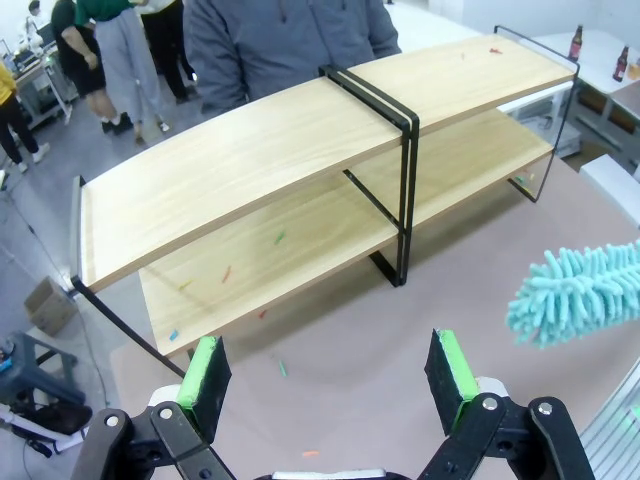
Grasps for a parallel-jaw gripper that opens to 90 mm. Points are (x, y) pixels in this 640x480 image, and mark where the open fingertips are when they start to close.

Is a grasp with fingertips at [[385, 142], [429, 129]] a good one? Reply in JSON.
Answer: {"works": false, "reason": "slips"}

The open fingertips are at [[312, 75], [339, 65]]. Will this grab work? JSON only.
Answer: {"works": false, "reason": "slips"}

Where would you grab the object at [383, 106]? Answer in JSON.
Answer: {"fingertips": [[358, 114], [401, 98]]}

